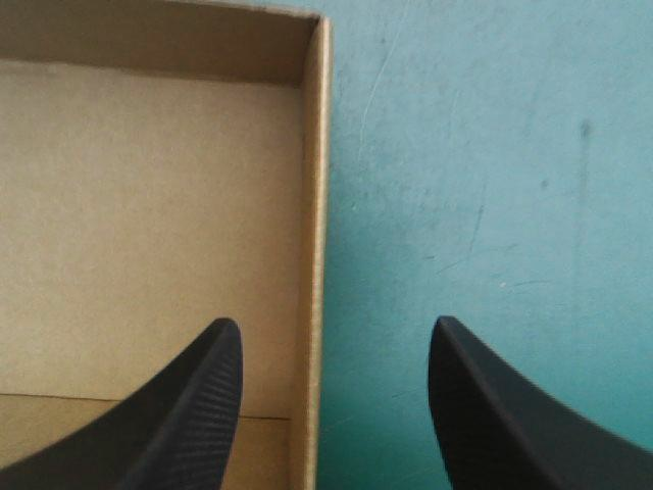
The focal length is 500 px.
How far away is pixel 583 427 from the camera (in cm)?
7.5

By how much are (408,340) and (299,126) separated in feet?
0.418

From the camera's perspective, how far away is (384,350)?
0.268 meters

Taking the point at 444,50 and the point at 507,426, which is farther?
the point at 444,50

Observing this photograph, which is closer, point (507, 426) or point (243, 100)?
point (507, 426)

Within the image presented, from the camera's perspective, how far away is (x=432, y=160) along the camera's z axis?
0.270m

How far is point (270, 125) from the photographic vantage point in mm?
266

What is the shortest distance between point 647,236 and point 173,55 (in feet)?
0.850

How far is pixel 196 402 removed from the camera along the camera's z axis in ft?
0.287

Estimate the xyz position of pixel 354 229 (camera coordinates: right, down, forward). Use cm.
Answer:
(1.6, 0.4, 26.8)

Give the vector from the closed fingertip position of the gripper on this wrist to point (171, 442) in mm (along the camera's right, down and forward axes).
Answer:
(-24, 0, -48)

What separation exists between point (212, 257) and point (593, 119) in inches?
8.47

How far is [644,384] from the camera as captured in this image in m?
0.271

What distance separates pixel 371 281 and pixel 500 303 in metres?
0.069

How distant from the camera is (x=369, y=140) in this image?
269 millimetres

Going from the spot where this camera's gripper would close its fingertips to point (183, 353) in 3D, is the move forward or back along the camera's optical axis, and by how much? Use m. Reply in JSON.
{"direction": "back", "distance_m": 0.022}

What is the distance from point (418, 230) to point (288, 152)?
3.18 inches

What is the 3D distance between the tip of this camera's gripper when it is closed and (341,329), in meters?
0.148

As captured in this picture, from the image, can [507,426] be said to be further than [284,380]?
No

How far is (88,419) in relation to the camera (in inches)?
9.54

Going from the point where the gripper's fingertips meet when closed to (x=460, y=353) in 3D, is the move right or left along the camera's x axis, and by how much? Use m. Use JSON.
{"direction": "right", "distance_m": 0.025}

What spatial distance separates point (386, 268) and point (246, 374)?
0.092 meters

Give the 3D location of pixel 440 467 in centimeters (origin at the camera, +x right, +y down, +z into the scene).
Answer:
(6.1, 13.1, 27.0)

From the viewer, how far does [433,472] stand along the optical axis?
0.885 ft

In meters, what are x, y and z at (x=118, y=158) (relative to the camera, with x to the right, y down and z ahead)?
(-0.106, -0.032, 0.261)
